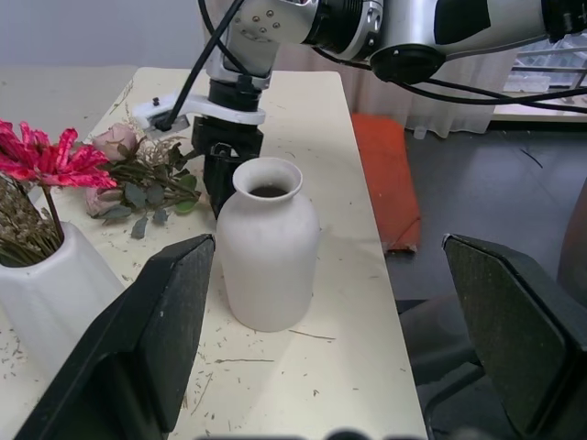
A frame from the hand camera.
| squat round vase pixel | (266, 244) |
